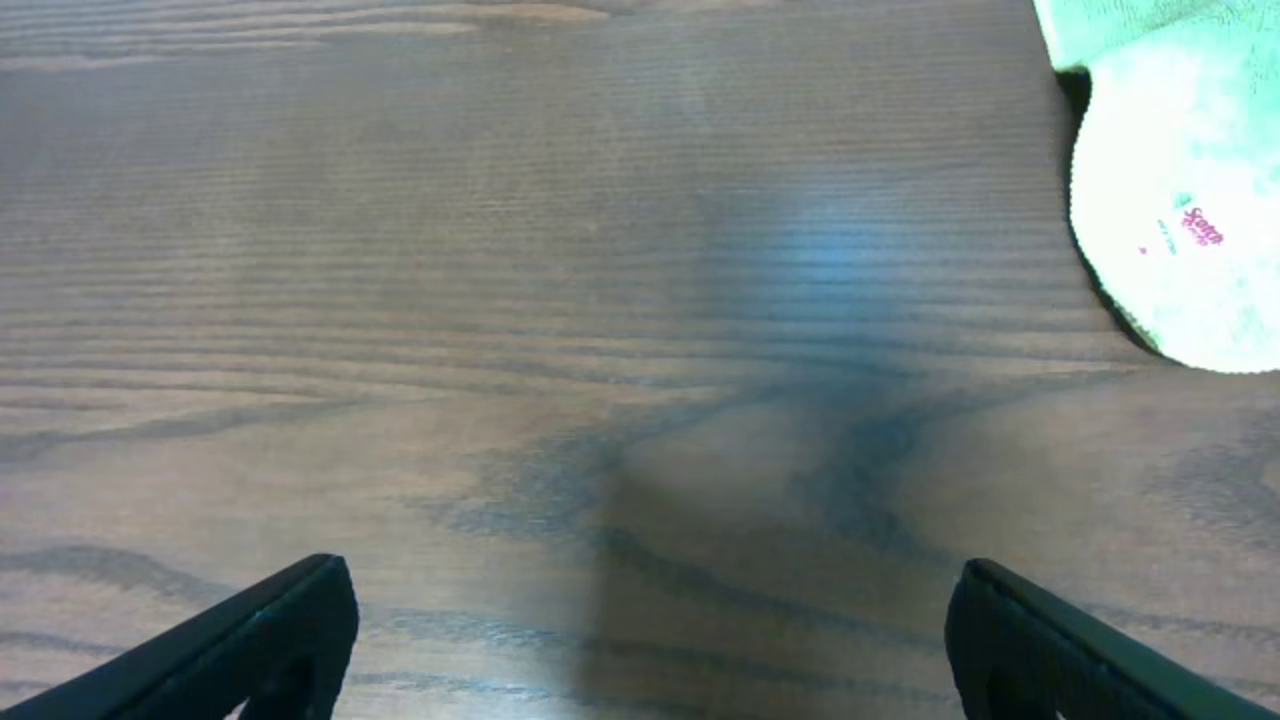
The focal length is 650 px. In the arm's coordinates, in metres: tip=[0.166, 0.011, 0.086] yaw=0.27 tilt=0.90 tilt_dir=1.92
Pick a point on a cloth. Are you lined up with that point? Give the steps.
Cloth: pixel (1175, 161)
Going straight down, the gripper lands at: (675, 625)
Gap right in the picture ≈ 0.177 m
Gap up in the picture ≈ 0.149 m
Picture right, in the arm's axes = (cos(yaw), sin(yaw)) = (cos(0.27), sin(0.27)) = (0.964, 0.267)
Picture up, in the arm's axes = (-sin(yaw), cos(yaw)) = (-0.267, 0.964)
Move = gap right × picture right + gap up × picture up = 0.177 × (0.964, 0.267) + 0.149 × (-0.267, 0.964) = (0.131, 0.191) m
Goal = tip + move = (0.166, 0.011) + (0.131, 0.191) = (0.297, 0.202) m
Length of the move = √(0.131² + 0.191²) = 0.232 m
Lined up (within 0.02 m)? 0.232 ≥ 0.02, so no
